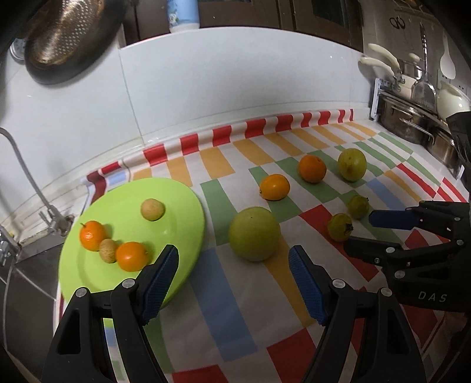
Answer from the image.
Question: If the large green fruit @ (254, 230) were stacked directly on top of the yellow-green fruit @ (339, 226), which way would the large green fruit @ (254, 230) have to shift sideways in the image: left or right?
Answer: right

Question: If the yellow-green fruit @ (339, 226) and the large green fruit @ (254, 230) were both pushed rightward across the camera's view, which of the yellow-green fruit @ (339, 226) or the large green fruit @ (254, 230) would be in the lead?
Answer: the yellow-green fruit

